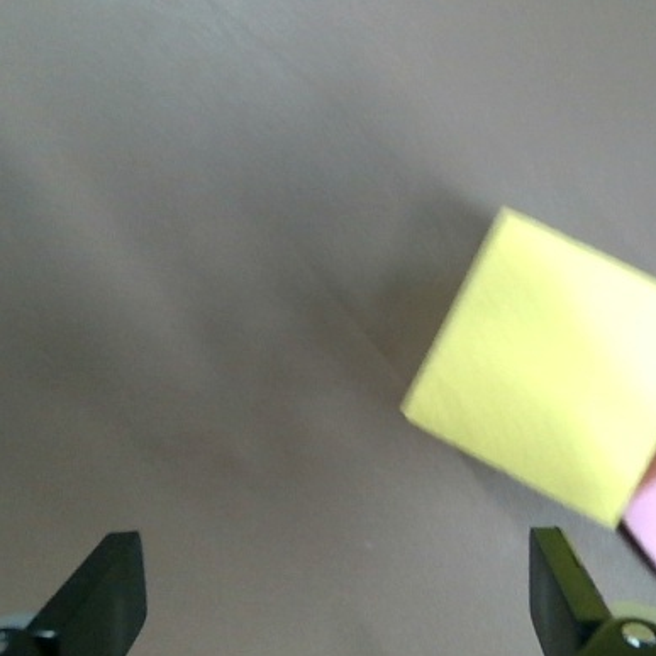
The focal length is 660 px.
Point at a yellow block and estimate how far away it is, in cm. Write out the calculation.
Pixel: (560, 368)
Edge pixels: (508, 471), (615, 259)
Apparent size = √((615 - 508)² + (471 - 259)²) = 237 px
Actual size ≈ 6.0 cm
Distance = focal length · actual size / apparent size = 660 · 6.0 / 237 = 16.7 cm
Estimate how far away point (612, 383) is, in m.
0.164
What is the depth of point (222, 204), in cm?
24.0
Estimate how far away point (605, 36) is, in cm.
22.8
